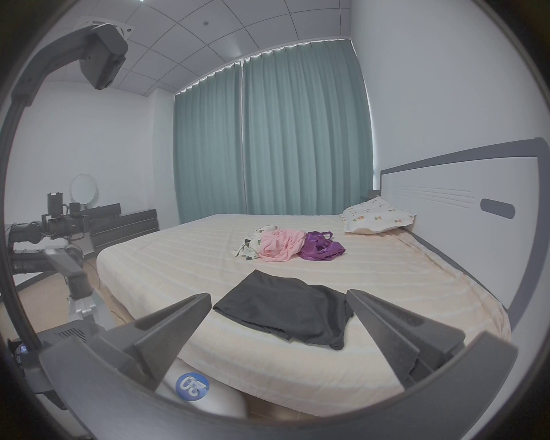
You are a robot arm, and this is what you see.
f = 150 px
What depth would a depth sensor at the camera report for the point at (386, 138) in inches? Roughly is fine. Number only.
41
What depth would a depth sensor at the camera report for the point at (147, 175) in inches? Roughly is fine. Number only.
82
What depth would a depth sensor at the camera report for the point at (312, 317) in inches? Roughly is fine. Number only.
11
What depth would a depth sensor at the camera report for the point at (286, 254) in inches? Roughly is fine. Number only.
25
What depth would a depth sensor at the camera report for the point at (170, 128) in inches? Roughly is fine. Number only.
89
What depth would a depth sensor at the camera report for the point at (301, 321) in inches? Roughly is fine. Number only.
11
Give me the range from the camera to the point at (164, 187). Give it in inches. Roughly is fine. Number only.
93
